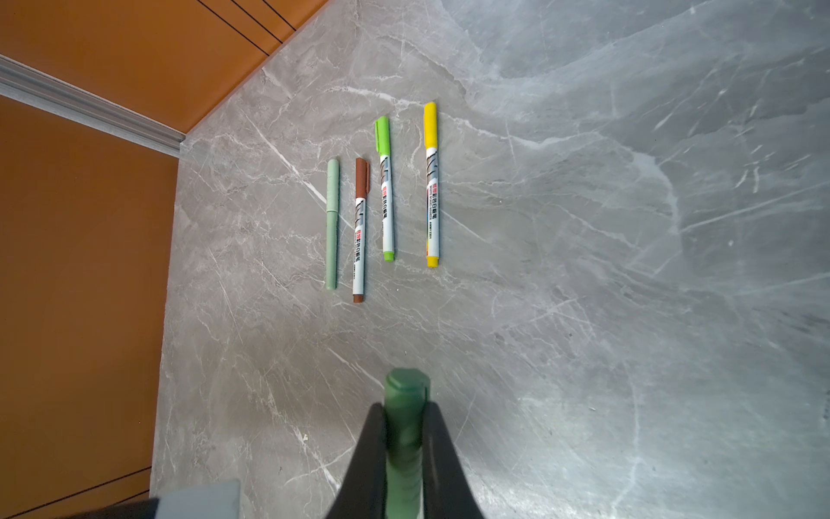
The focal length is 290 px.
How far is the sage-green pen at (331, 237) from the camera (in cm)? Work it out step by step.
Real size ~ 13.8 cm
Edge pixels: (331, 289), (333, 158)
Size in pixels = sqrt((333 - 331)**2 + (289 - 158)**2) = 131 px
Distance from the camera = focal length * real size / size in pixels = 290 * 13.8 / 131 = 30.5 cm
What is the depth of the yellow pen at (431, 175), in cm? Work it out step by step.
Real size ~ 14.2 cm
Edge pixels: (430, 102), (433, 267)
Size in pixels = sqrt((433 - 430)**2 + (267 - 102)**2) = 165 px
Distance from the camera = focal length * real size / size in pixels = 290 * 14.2 / 165 = 25.0 cm
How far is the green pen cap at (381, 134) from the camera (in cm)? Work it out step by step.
Real size ~ 3.9 cm
Edge pixels: (381, 117), (383, 155)
Size in pixels = sqrt((383 - 381)**2 + (155 - 117)**2) = 38 px
Distance from the camera = focal length * real size / size in pixels = 290 * 3.9 / 38 = 29.8 cm
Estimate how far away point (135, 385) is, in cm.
53.7
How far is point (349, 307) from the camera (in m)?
0.30
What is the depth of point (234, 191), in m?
0.47
